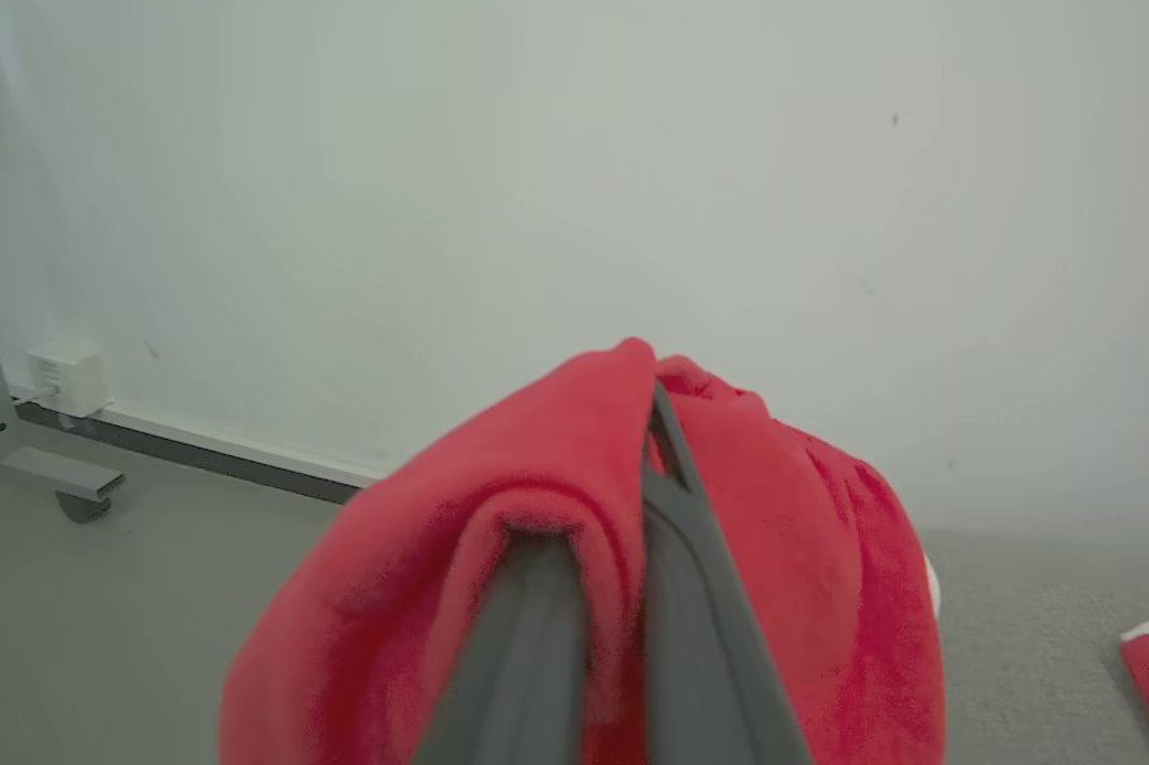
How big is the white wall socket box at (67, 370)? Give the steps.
Physical span ≈ 11.4 cm
Opposite edges: (62, 339), (75, 417)
Apparent span = sqrt((75 - 62)^2 + (417 - 339)^2) = 79 px
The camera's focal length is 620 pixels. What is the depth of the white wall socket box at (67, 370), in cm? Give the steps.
Depth = focal length * physical span / apparent span = 620 * 11.4 / 79 = 89.5 cm
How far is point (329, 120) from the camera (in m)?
0.674
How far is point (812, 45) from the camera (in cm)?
55.1
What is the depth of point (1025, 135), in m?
0.540
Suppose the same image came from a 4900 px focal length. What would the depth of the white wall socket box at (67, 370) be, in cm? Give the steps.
Depth = focal length * physical span / apparent span = 4900 * 11.4 / 79 = 707.1 cm
